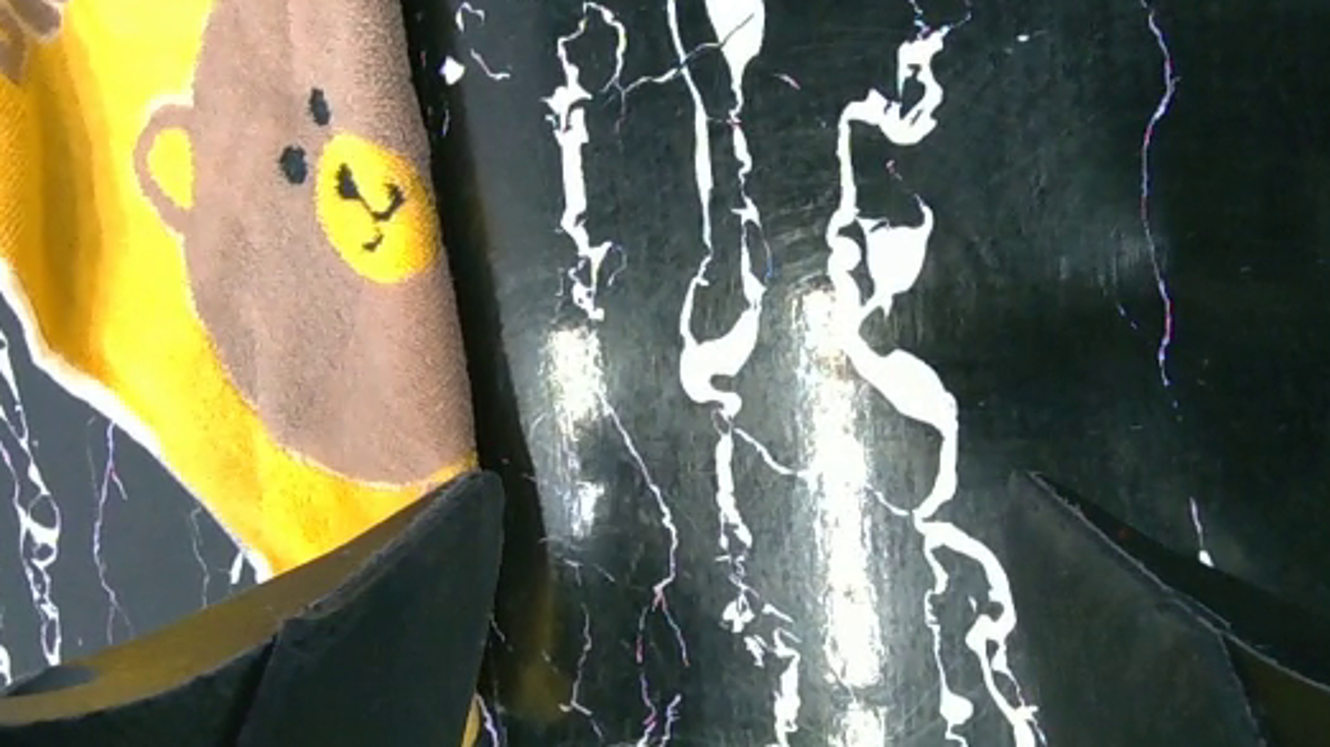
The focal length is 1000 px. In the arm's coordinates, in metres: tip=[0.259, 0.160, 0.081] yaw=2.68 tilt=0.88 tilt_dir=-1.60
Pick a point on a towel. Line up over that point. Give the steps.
Towel: at (182, 144)
Where the gripper would land: (902, 432)
Gap right in the picture ≈ -0.210 m
Gap up in the picture ≈ 0.071 m
Picture right, in the arm's axes = (cos(yaw), sin(yaw)) = (cos(2.68), sin(2.68)) = (-0.895, 0.445)
Picture up, in the arm's axes = (-sin(yaw), cos(yaw)) = (-0.445, -0.895)
Move = gap right · picture right + gap up · picture up = -0.210 · (-0.895, 0.445) + 0.071 · (-0.445, -0.895) = (0.156, -0.157) m
New position = tip + move = (0.259, 0.160) + (0.156, -0.157) = (0.415, 0.003) m
Length of the move = √(0.156² + (-0.157)²) = 0.221 m
Lined up before the move (within 0.02 m)? 0.221 ≥ 0.02, so no
